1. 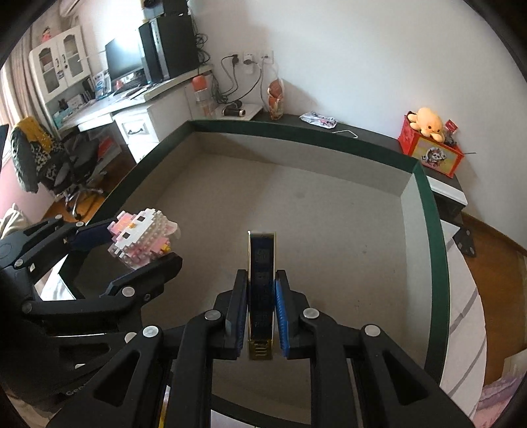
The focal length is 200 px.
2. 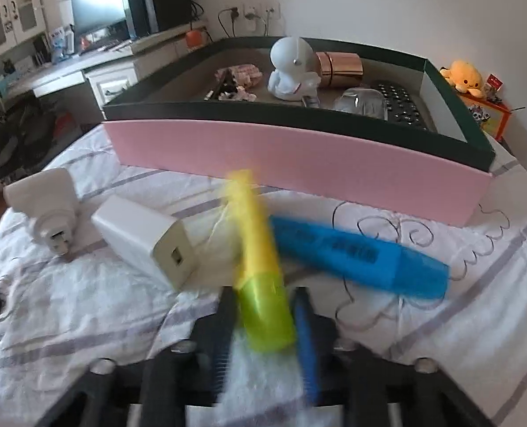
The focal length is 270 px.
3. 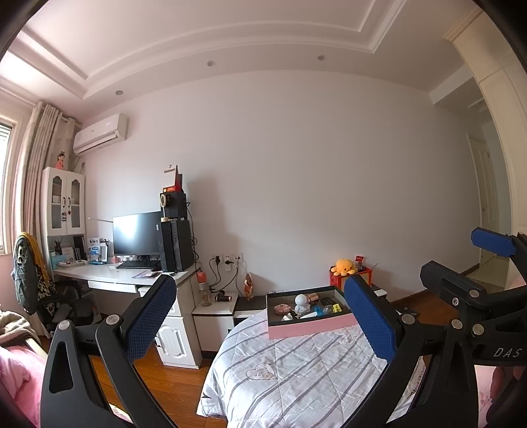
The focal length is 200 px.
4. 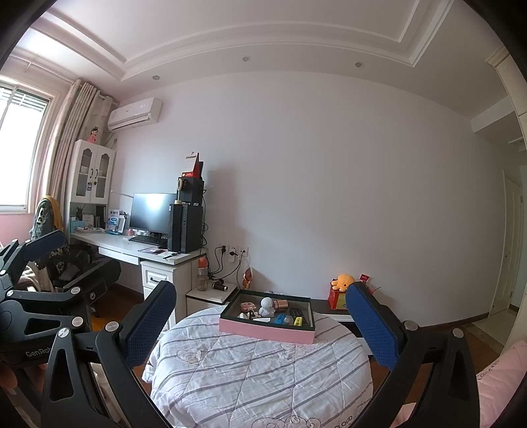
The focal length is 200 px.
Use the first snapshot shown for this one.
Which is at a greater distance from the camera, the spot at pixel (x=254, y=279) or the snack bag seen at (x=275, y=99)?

The snack bag seen at (x=275, y=99)

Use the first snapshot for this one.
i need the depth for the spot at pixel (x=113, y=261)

155 mm

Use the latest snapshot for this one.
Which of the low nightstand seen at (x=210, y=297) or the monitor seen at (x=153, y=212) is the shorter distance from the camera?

The low nightstand

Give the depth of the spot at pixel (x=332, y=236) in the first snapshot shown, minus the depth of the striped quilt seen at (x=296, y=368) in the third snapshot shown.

-183 mm

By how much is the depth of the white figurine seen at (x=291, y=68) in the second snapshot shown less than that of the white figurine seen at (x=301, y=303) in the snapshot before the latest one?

394 mm

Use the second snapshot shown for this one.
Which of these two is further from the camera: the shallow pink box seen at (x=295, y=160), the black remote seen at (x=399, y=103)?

The black remote

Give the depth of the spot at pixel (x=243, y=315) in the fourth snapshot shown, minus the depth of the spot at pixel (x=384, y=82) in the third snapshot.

-1103 mm

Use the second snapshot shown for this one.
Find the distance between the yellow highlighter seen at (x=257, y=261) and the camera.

113 mm

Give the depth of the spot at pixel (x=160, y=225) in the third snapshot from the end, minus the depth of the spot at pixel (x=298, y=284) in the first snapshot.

-30 mm

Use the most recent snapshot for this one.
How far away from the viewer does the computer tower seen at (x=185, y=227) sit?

1411 mm

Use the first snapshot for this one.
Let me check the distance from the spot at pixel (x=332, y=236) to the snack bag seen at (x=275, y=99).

949 mm

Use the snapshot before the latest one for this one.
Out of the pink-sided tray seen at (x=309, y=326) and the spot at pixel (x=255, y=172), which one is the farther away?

The spot at pixel (x=255, y=172)

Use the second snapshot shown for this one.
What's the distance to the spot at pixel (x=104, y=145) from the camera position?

239 mm

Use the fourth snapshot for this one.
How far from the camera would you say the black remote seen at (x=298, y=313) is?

659 mm

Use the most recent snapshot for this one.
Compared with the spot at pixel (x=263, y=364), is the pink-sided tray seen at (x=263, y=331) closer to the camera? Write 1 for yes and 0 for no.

0

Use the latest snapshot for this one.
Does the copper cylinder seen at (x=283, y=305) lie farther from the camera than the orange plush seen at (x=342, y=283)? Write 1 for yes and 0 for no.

0

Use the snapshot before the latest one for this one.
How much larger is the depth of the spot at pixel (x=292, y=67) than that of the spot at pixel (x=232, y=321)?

416 mm

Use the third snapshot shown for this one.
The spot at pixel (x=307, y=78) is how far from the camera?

1696 mm

